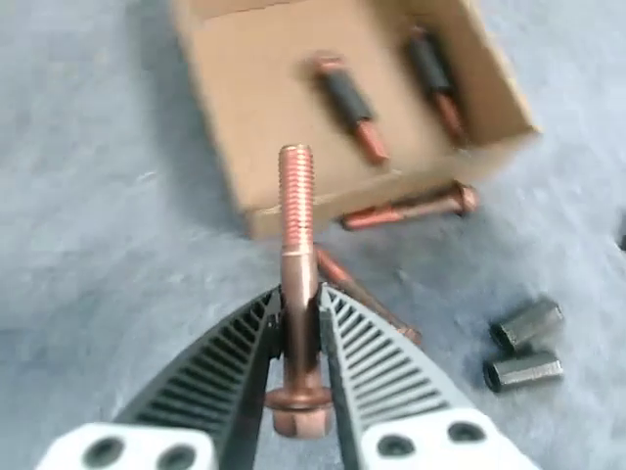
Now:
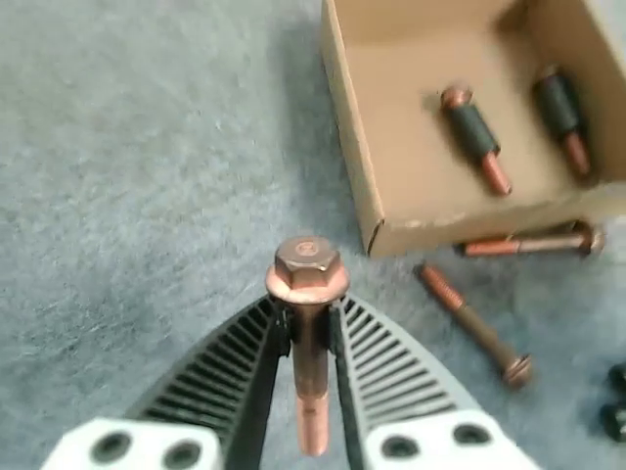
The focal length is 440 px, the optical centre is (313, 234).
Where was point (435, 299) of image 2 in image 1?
[323, 276]
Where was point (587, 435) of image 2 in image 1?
[472, 388]
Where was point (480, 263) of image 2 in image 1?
[364, 234]
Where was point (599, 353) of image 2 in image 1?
[480, 309]
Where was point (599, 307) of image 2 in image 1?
[478, 264]
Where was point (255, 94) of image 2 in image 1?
[112, 76]
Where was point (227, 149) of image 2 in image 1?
[84, 141]
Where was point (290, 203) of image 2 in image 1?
[162, 194]
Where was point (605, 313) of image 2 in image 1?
[485, 269]
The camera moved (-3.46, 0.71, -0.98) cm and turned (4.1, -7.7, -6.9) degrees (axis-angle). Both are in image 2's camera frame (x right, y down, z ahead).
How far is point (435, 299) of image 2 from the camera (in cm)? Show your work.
Match in image 1: (323, 276)
Lens distortion: small
Without the rotation = (323, 276) rotated by (-4.1, 7.7, 6.9) degrees = (376, 313)
Shift in x = 376 - 435 = -59 px
Pixels from centre = 376 - 313 = 63 px
Depth = (focal length * move right - pixels from centre * move ahead) / shift = (440 * (-3.46) - 63 * (-0.98)) / (-59) = (-1522.4 - (-61.74)) / (-59) = -1460.66 / (-59) = 24.8 cm
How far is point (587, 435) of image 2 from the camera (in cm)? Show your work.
Match in image 1: (472, 388)
Lens distortion: small
Without the rotation = (472, 388) rotated by (-4.1, 7.7, 6.9) degrees = (525, 458)
Shift in x = 525 - 587 = -62 px
Pixels from centre = 525 - 313 = 212 px
Depth = (focal length * move right - pixels from centre * move ahead) / shift = (440 * (-3.46) - 212 * (-0.98)) / (-62) = (-1522.4 - (-207.76)) / (-62) = -1314.64 / (-62) = 21.2 cm
